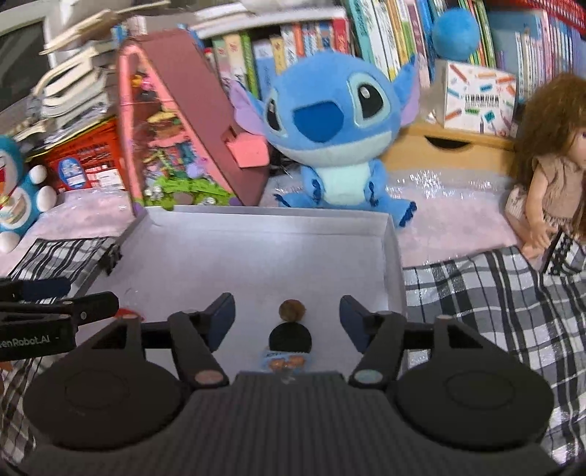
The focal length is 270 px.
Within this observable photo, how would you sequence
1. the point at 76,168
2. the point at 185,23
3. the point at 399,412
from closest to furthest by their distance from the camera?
the point at 399,412 → the point at 185,23 → the point at 76,168

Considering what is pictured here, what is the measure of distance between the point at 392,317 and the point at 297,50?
36.2 cm

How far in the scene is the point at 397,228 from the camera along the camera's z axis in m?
0.29

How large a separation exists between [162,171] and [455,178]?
0.40 meters

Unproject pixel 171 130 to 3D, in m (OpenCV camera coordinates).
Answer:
(-0.140, -0.121, 0.284)

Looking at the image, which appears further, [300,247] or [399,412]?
[300,247]

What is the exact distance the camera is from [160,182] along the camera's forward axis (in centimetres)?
32.5

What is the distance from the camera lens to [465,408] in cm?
3.9

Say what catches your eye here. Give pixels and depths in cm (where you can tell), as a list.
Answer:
- blue plush toy (330, 132): 23.5 cm
- long-haired doll (549, 154)

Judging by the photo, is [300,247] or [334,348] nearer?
[334,348]

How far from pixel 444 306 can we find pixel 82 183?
0.65 metres

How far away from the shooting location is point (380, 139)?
24.6 cm

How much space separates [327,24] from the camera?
279 mm

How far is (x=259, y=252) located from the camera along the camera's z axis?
27.8cm

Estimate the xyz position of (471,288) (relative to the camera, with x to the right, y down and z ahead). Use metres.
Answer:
(0.163, 0.049, 0.203)

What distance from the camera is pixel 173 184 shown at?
324 mm

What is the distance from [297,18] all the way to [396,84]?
156mm

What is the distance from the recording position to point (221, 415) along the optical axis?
0.141 ft
